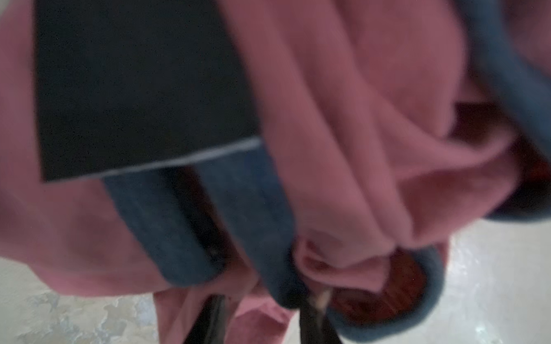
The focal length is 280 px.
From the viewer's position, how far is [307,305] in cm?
8.8

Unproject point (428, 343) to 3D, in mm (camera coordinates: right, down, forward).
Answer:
(82, 86, 160)

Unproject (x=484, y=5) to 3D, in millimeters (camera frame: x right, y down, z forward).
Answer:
(31, -23, 41)

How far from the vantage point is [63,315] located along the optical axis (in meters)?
0.163

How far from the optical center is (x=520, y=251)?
0.485 ft

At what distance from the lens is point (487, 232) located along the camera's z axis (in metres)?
0.146

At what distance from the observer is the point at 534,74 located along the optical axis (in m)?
0.048

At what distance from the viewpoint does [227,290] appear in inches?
3.72

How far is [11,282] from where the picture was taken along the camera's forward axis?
0.521 feet

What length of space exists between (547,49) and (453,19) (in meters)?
0.019

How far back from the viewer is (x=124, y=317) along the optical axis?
0.162 meters

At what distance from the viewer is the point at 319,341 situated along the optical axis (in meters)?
0.074

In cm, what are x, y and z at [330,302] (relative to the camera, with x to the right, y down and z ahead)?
(2.0, 4.5, 10.6)
